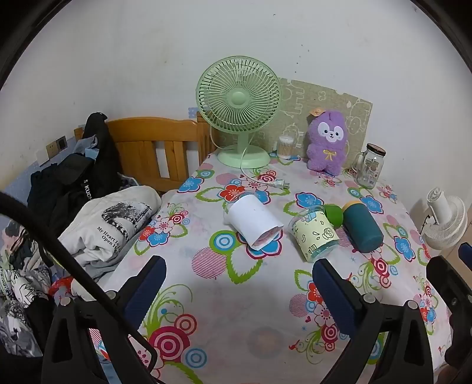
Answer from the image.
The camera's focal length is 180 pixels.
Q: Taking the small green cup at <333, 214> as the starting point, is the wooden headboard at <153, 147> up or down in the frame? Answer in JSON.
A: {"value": "up"}
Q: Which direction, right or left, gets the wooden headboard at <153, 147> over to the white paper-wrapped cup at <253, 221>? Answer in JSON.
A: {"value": "right"}
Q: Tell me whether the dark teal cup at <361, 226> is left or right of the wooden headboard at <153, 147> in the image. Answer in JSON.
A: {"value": "right"}
